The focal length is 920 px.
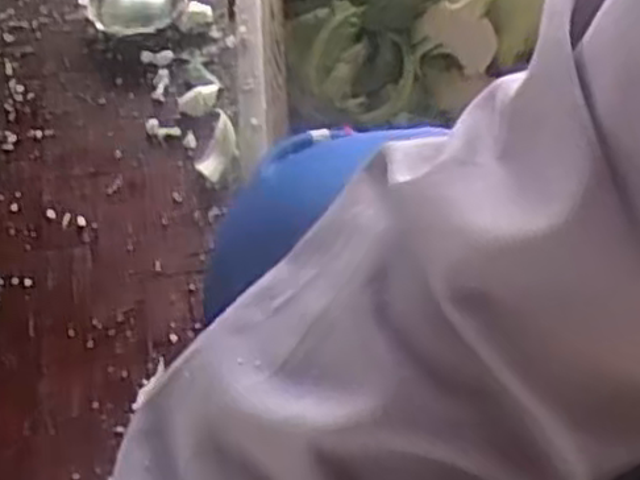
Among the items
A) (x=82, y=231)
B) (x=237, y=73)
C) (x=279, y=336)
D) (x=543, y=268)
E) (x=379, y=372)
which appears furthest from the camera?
(x=237, y=73)

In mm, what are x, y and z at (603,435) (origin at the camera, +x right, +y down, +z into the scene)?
(84, 58, 273)

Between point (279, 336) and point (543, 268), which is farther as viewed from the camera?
point (279, 336)

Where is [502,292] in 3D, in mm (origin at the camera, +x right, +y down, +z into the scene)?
(52, 15, 261)

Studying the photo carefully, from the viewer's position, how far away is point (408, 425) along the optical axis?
10.92 inches

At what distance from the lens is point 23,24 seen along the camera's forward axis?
59.7 cm

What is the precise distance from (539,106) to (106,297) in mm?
300

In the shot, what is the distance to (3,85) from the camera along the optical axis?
1.858 ft

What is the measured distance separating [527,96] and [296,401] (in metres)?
0.118

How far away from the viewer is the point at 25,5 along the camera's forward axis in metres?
0.607

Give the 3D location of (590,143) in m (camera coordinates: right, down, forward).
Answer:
(0.072, -0.026, 0.247)

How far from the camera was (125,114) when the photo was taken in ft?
1.835

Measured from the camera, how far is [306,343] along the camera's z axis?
11.90 inches

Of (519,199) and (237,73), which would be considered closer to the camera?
(519,199)

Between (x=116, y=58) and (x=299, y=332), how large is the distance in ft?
1.079

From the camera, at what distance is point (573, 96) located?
0.252 meters

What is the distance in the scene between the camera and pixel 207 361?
0.316 m

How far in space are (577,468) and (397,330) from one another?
68 millimetres

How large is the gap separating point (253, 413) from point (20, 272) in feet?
0.831

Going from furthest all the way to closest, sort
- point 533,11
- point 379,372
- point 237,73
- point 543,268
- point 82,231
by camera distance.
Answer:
point 533,11, point 237,73, point 82,231, point 379,372, point 543,268

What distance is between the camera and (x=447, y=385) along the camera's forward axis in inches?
11.05

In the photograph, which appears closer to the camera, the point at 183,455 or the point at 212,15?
the point at 183,455

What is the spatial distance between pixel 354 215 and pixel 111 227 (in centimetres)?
23.5
